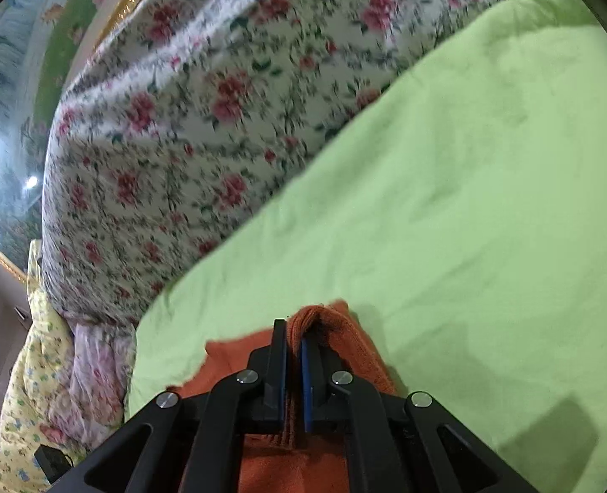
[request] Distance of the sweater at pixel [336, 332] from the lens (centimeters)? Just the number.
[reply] 12.3
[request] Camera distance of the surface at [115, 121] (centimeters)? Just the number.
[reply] 20.5
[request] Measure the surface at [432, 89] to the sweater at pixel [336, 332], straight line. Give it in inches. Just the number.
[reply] 7.7
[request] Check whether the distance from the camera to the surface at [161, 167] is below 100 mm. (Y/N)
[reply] N
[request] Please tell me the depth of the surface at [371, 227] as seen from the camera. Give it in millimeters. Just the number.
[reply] 187
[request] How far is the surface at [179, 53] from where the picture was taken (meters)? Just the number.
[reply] 0.172
